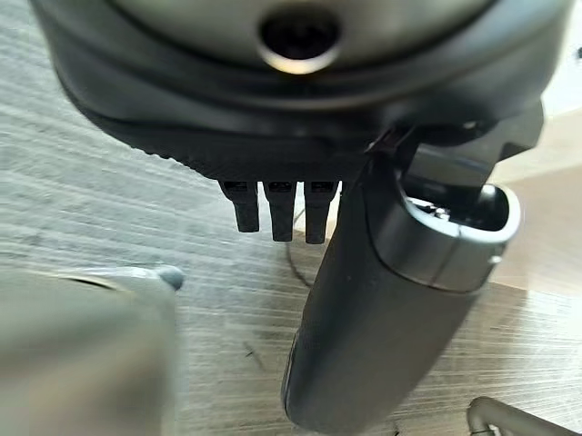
The camera depth at pixel (x=151, y=222) is 0.544 metres.
The camera depth at pixel (x=358, y=381) is 0.088 metres.
The camera depth at pixel (x=469, y=204) is 0.067 metres.
